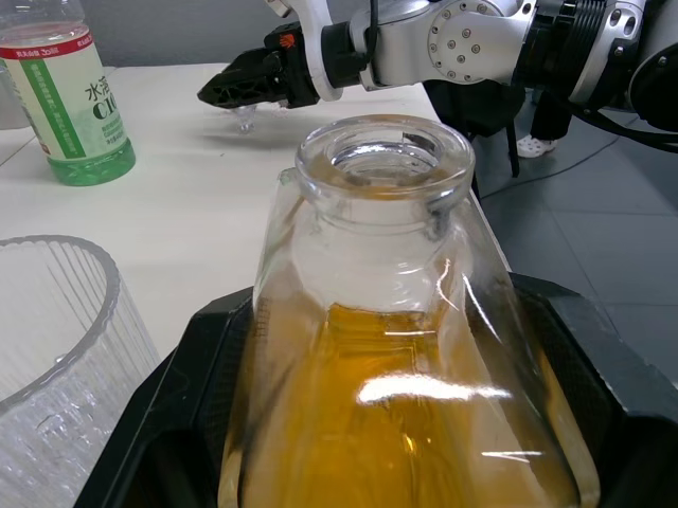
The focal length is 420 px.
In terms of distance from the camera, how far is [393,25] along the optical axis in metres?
0.291

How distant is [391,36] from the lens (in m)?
0.296

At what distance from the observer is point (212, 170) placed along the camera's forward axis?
341 millimetres

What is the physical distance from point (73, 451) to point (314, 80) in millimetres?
290

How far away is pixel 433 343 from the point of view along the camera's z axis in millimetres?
76

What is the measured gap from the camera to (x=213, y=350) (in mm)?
67

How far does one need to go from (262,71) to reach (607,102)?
0.819ft

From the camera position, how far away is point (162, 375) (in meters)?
0.065

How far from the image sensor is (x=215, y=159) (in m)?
0.356

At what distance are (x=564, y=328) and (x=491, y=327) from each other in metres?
0.012

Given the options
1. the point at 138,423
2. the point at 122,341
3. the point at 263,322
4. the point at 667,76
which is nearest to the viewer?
the point at 138,423

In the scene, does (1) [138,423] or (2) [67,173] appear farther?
(2) [67,173]

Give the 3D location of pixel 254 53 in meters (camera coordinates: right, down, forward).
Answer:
(-0.068, -0.162, 0.337)

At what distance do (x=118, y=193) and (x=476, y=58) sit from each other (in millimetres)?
281

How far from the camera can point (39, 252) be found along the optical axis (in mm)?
130

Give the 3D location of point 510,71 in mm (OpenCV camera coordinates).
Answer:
(117, -124, 281)

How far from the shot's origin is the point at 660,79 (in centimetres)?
23.8

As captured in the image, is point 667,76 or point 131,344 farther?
point 667,76

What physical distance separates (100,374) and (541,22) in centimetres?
30.0

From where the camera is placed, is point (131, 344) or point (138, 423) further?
point (131, 344)

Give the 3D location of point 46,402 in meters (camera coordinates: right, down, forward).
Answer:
(-0.066, 0.034, 0.094)

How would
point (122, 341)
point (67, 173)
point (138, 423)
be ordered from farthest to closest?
point (67, 173), point (122, 341), point (138, 423)

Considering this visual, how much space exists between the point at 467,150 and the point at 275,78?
0.885 feet
